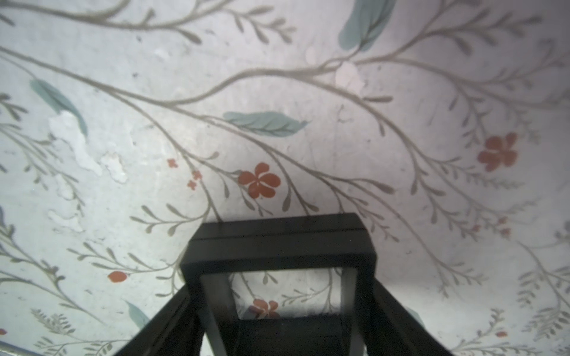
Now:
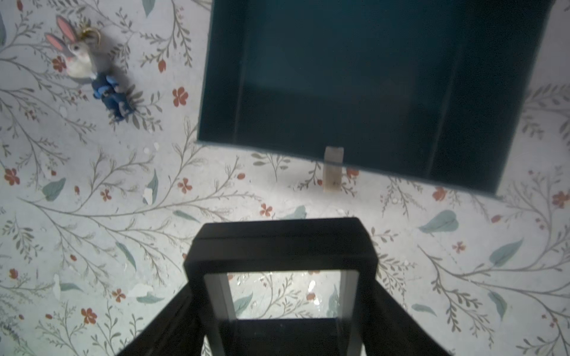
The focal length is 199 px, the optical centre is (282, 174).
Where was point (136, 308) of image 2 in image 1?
out of view
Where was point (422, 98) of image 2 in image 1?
out of view
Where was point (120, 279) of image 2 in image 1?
out of view
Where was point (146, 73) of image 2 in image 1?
out of view
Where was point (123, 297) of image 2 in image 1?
out of view
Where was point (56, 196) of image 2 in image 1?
out of view
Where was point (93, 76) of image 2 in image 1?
out of view
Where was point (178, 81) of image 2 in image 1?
out of view
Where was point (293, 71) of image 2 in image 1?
out of view
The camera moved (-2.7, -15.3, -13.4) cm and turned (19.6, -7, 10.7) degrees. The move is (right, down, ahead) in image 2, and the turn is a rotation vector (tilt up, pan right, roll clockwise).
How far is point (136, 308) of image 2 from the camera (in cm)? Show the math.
In image 1: out of view, so can't triangulate
Estimated depth ≈ 22.0 cm
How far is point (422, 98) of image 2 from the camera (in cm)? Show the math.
In image 1: out of view, so can't triangulate
Estimated depth ≈ 17.0 cm
